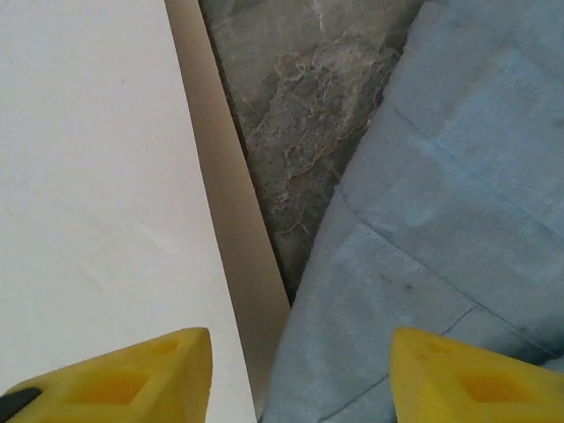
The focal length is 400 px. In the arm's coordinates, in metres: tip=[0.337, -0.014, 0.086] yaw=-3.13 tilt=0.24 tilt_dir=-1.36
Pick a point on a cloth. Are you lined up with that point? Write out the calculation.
Cloth: at (479, 160)
Spot straight below the gripper: (306, 281)
Offset right in the image ≈ 0.046 m
Offset up in the image ≈ 0.041 m
Image right, in the arm's axes = (cos(yaw), sin(yaw)) = (cos(-3.13), sin(-3.13)) = (-1.000, -0.012)
Image up, in the arm's axes = (-sin(yaw), cos(yaw)) = (0.012, -1.000)
Move = offset right * image right + offset up * image up = 0.046 * (-1.000, -0.012) + 0.041 * (0.012, -1.000) = (-0.046, -0.042) m
Target = tip + move = (0.337, -0.014) + (-0.046, -0.042) = (0.291, -0.056) m
Distance to move = sqrt((-0.046)^2 + (-0.042)^2) = 0.062 m
Lined up (within 0.02 m)? 0.062 >= 0.02, so no
